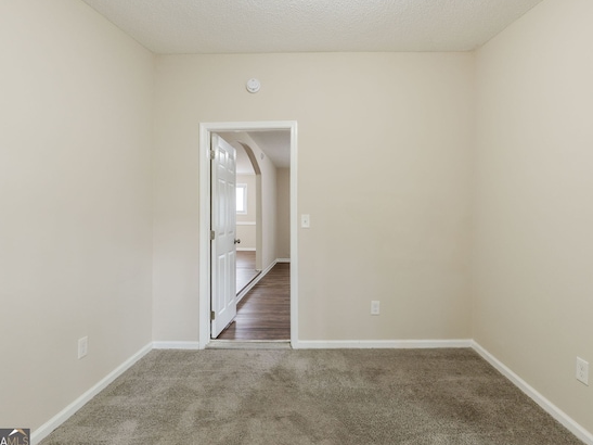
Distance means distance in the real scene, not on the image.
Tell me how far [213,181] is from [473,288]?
8.59 ft

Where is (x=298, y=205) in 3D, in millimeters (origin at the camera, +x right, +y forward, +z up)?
(25, 2814, 156)

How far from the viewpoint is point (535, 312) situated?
2026 millimetres

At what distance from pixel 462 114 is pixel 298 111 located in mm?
1484

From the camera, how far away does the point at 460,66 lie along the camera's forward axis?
2.71m

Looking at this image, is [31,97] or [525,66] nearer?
[31,97]

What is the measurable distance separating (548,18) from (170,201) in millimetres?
3144

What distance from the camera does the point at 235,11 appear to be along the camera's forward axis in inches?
85.1

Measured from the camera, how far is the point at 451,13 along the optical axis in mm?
2130

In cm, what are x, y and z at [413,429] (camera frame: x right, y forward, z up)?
(67, 175, -118)

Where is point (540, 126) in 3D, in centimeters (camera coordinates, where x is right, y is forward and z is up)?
(161, 196, 64)

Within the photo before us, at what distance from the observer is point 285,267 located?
24.3 ft

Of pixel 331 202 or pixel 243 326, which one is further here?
pixel 243 326

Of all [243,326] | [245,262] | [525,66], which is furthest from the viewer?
[245,262]

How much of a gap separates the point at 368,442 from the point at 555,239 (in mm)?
1647

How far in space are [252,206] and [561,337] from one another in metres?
8.93

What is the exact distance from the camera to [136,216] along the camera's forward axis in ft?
8.62

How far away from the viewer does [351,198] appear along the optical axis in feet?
9.14

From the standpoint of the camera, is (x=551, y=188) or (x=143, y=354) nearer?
(x=551, y=188)

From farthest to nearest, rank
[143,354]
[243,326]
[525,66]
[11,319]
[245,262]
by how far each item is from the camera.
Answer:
[245,262] > [243,326] > [143,354] > [525,66] > [11,319]

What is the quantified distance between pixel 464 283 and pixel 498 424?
48.7 inches

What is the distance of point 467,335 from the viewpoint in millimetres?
2792

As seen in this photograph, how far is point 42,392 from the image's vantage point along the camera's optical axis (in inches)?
70.4
